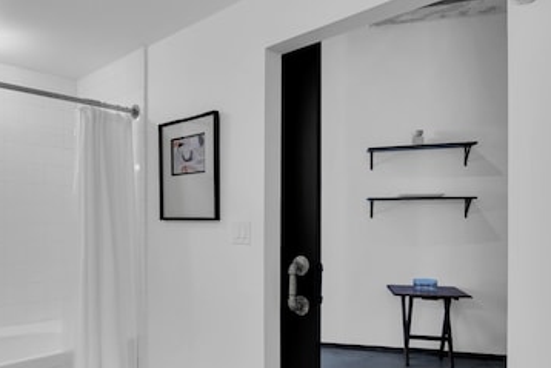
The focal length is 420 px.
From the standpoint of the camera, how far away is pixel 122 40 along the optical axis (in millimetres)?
2754

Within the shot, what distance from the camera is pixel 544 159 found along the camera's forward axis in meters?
1.46

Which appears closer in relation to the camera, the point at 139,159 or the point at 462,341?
the point at 139,159

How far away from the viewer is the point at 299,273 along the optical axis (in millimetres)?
2189

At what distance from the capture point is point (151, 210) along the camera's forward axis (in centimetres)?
276

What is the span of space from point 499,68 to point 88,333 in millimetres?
4091

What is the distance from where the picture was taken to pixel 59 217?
3237mm

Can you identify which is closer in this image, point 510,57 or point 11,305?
point 510,57

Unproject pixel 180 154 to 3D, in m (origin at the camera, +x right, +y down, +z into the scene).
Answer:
(-0.59, -0.17, 2.54)

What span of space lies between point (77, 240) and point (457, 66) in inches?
145

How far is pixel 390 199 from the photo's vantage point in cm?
419

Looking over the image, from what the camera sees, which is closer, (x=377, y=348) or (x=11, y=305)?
(x=11, y=305)

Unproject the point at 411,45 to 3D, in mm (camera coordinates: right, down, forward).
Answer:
(1219, -1271, 4419)

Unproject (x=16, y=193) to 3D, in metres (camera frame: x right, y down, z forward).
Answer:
(-2.02, 0.06, 2.98)

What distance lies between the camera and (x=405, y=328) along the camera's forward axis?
389cm

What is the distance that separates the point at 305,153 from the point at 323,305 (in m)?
2.54

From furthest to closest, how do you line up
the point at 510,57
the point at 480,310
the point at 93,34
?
the point at 480,310 → the point at 93,34 → the point at 510,57

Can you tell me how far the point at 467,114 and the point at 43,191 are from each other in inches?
149

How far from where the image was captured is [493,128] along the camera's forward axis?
13.8ft

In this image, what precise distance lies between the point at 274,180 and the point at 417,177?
245cm

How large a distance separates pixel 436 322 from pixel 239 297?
8.75ft

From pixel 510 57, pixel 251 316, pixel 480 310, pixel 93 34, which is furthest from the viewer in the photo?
pixel 480 310

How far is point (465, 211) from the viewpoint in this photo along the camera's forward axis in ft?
13.6
